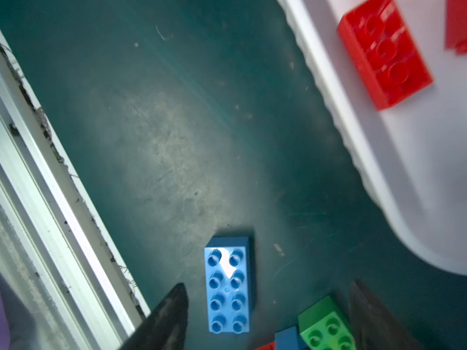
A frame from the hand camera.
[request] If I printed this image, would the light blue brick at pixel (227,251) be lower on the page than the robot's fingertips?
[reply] No
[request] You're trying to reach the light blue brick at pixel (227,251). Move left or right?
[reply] Left
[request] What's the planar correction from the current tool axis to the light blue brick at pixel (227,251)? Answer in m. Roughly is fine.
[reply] Left by 0.03 m, down by 0.04 m
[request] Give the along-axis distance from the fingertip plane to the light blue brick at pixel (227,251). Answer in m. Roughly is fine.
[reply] 0.06 m
